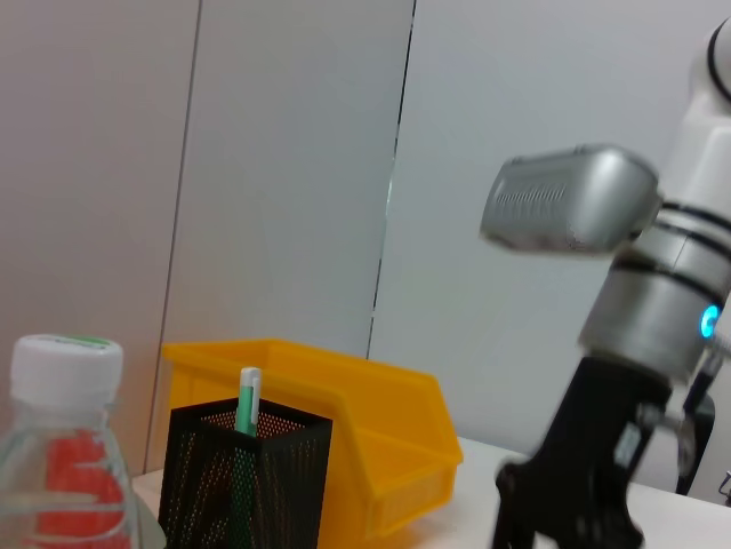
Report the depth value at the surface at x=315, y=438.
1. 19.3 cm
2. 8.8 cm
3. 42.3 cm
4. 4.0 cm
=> 3.
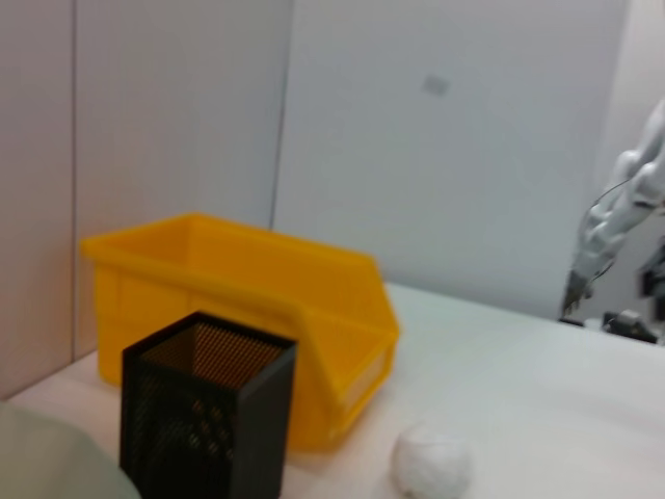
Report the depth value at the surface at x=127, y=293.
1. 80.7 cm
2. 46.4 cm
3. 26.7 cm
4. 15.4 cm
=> 2.
